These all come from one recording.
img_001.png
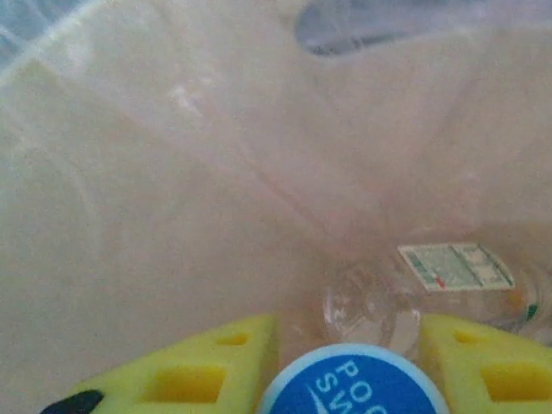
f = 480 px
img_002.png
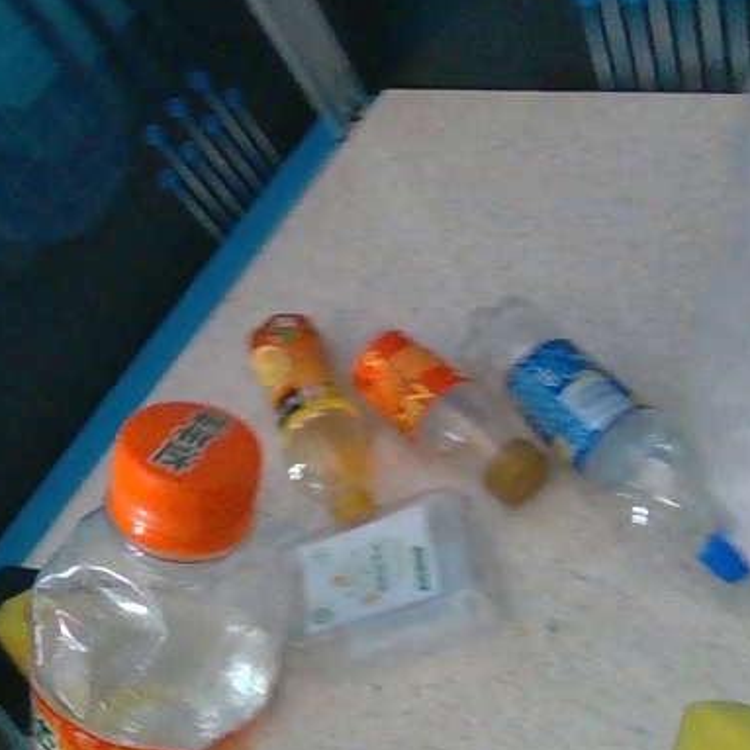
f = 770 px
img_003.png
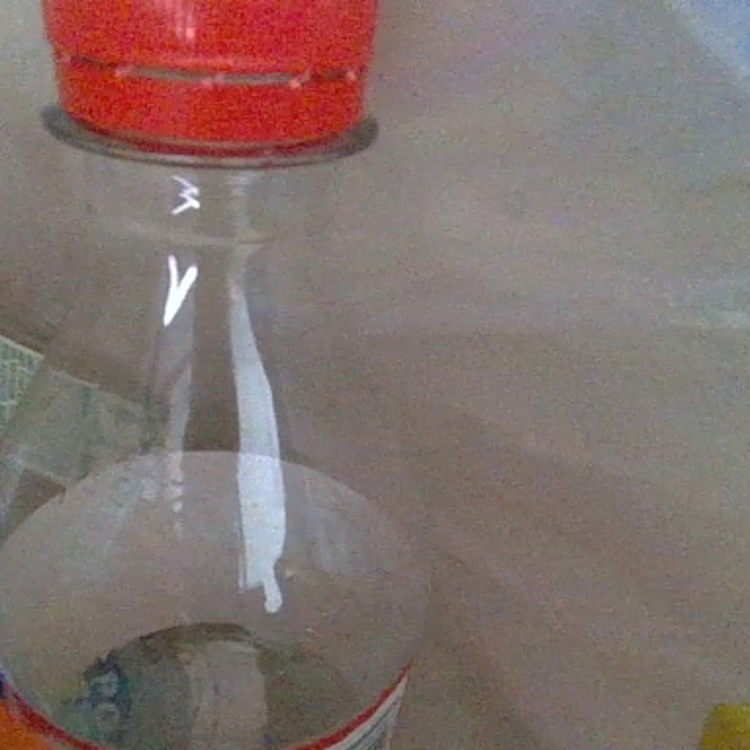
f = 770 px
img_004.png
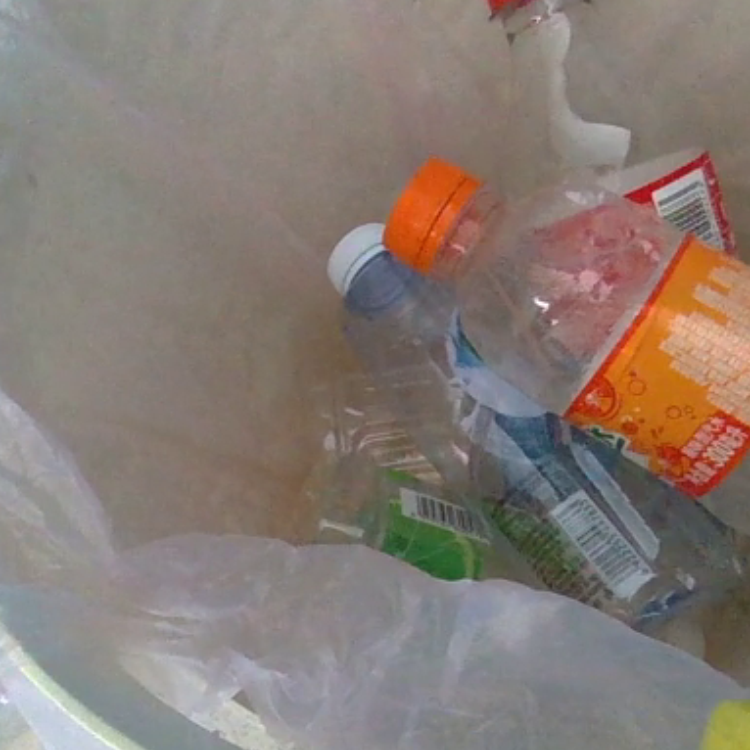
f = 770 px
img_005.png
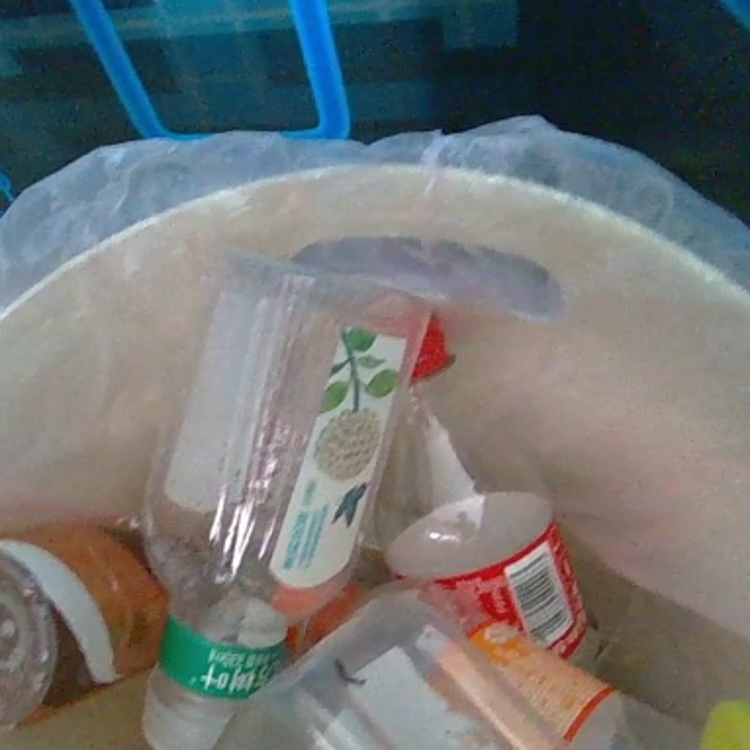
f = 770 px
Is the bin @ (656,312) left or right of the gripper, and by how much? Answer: Right 8.8 centimetres
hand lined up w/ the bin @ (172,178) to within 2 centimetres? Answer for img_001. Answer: No
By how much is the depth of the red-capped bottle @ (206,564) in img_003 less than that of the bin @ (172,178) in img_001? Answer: 4.1 centimetres
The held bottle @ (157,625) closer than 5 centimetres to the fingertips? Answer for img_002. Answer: No
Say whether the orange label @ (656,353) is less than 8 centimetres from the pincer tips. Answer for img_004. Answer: No
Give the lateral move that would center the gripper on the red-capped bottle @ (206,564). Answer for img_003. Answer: Left 1.3 centimetres
